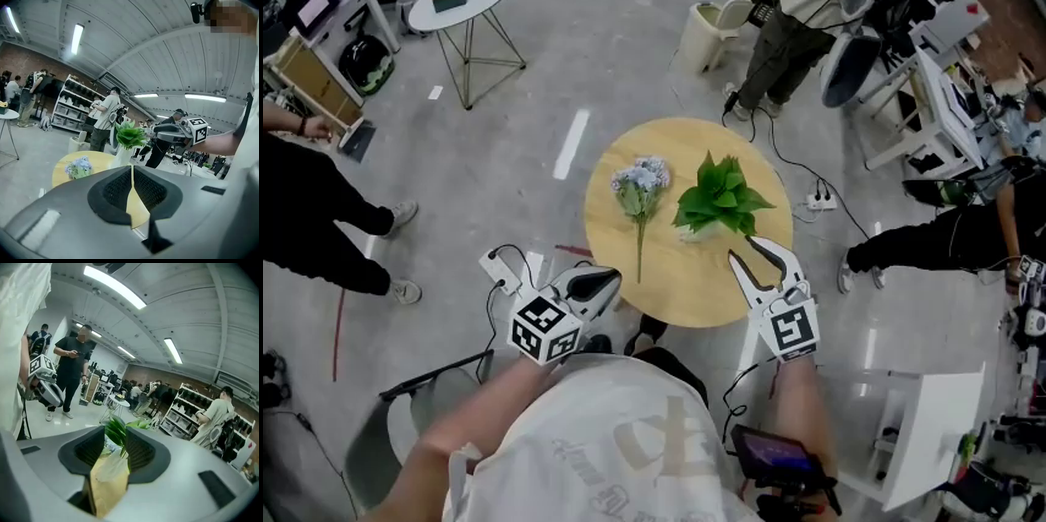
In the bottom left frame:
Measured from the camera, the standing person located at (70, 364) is 80.6 cm away.
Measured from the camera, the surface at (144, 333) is 223.3 cm away.
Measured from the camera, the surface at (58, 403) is 16.1 cm away.
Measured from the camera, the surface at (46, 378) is 16.1 cm away.
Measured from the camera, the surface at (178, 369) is 344.1 cm away.
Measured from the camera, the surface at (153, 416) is 354.7 cm away.
